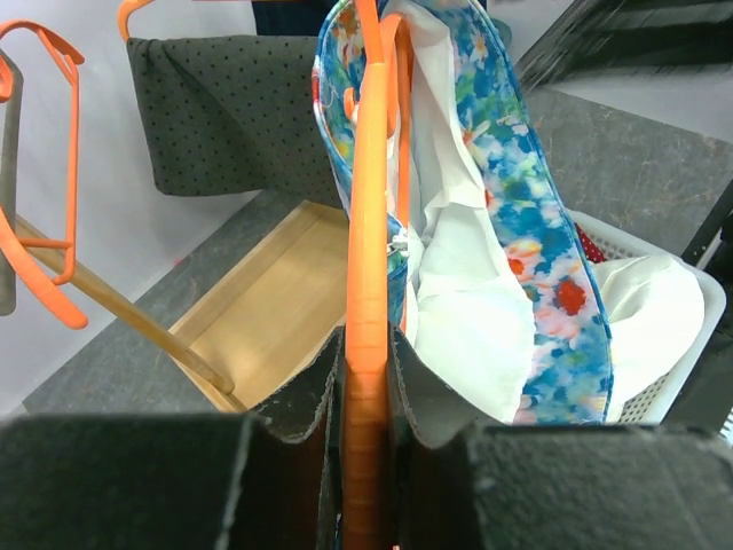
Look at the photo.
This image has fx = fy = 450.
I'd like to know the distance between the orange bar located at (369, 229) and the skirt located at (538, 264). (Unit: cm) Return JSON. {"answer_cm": 15.5}
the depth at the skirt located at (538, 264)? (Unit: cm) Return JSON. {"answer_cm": 25.3}
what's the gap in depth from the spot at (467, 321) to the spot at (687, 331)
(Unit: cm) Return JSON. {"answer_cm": 19.5}
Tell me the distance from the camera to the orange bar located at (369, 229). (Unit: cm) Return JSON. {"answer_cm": 13.0}
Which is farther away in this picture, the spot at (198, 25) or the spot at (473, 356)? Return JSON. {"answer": "spot at (198, 25)"}
